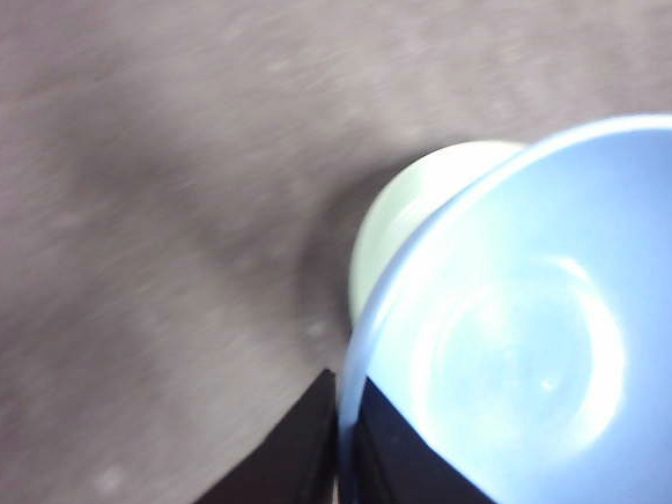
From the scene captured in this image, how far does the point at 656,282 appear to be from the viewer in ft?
0.495

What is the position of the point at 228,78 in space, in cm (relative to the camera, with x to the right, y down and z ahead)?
(-6.8, -11.1, 33.7)

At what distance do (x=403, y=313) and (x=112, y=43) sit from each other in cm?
27.6

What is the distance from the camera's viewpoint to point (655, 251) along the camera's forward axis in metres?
0.147

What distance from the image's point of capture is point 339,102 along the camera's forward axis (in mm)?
352

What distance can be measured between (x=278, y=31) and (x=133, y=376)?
0.779 ft

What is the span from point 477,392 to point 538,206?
0.194 ft

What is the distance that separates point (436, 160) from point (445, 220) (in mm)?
231

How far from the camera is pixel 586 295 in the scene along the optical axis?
15.7 centimetres

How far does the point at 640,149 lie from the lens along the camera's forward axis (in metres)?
0.120

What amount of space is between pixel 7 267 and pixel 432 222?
0.254 metres

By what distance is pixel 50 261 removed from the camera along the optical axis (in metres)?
0.281

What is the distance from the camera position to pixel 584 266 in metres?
0.153

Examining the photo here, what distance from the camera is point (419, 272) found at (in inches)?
5.68

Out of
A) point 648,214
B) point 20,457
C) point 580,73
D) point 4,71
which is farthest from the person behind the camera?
point 580,73

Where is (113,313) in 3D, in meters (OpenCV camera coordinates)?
(-0.117, 0.033, 0.280)

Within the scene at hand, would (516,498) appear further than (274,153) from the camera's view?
No

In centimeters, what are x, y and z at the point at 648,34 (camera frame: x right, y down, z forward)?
(26.2, -18.3, 44.1)

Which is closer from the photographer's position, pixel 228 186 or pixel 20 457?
pixel 20 457

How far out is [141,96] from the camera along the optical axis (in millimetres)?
320

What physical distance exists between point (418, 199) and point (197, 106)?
0.486 feet

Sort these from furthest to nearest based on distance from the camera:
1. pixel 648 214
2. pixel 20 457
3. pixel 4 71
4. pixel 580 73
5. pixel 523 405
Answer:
pixel 580 73 > pixel 4 71 > pixel 20 457 > pixel 523 405 > pixel 648 214

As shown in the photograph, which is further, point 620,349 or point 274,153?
point 274,153
